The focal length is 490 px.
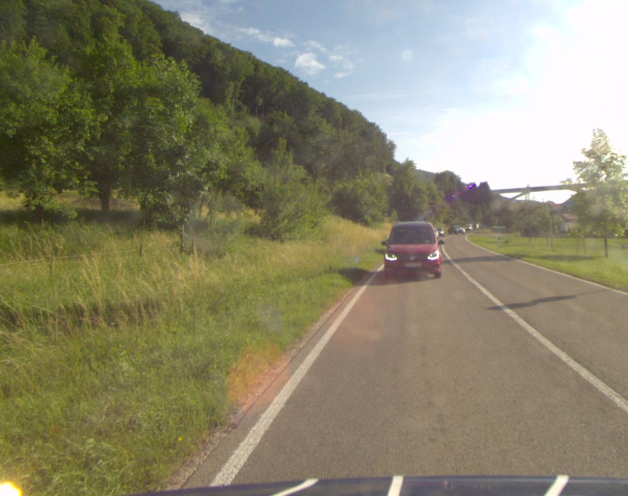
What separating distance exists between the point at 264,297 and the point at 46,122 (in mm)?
10333

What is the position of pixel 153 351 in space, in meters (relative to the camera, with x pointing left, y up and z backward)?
(2.09, -1.40, -7.21)

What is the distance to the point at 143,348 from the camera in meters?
7.10

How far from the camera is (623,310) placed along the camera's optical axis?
8.58m

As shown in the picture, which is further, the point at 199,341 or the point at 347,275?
the point at 347,275

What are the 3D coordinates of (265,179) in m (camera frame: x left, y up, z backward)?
(2.28, 3.71, -27.01)

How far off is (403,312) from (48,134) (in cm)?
1448

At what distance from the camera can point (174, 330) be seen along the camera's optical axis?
26.5 feet

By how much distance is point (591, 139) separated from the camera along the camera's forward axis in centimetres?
2713

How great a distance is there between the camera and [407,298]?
11.5 metres

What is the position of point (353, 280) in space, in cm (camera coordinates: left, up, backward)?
(-132, -96, -1468)

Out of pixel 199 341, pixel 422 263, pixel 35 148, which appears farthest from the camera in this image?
pixel 35 148

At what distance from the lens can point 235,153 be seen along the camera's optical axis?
26146 mm

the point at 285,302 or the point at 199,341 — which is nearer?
the point at 199,341

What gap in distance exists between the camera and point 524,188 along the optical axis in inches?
2195

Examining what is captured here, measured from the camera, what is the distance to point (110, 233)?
781 inches

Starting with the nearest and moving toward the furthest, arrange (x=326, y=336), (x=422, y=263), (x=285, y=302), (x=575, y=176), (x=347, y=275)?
(x=326, y=336), (x=285, y=302), (x=422, y=263), (x=347, y=275), (x=575, y=176)

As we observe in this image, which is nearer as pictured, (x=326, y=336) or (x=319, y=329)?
(x=326, y=336)

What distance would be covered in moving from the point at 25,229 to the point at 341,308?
13.3 metres

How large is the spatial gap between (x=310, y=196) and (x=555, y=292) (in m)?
19.0

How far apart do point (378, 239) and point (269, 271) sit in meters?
26.8

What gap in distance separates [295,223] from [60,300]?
16.1 m

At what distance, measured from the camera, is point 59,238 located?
17131 millimetres
